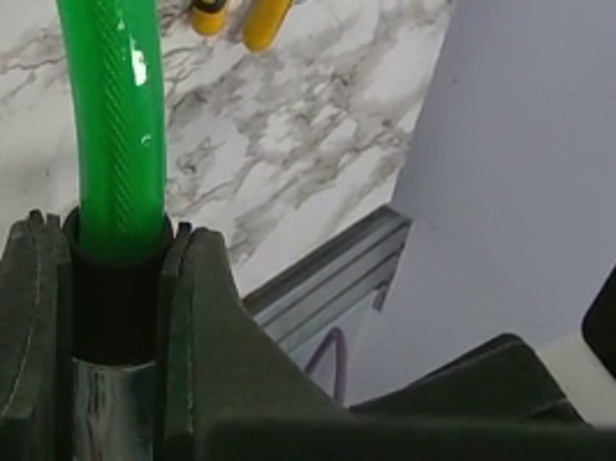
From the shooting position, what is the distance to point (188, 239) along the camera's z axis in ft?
0.43

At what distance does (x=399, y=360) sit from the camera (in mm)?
785

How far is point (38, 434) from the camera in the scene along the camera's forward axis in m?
0.07

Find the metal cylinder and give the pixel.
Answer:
(110, 432)

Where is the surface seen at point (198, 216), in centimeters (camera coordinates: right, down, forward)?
(-5.5, -0.7, 45.5)

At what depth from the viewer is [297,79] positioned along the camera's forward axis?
47.6cm

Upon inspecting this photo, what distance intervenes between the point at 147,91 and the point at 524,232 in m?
0.60

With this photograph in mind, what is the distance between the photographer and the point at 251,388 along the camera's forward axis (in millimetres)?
84

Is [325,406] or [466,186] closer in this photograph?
[325,406]

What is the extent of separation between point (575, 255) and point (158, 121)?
59.1 centimetres

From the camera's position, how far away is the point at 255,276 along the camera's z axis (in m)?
0.56

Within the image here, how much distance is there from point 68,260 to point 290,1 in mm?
294

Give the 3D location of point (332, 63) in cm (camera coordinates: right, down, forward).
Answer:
(1.3, -9.2, 50.4)

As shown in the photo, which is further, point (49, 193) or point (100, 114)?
point (49, 193)

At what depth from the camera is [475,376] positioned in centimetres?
24.8

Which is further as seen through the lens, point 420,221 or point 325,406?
point 420,221

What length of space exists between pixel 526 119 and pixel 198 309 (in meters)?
0.58

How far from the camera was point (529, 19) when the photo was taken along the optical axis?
0.63 meters
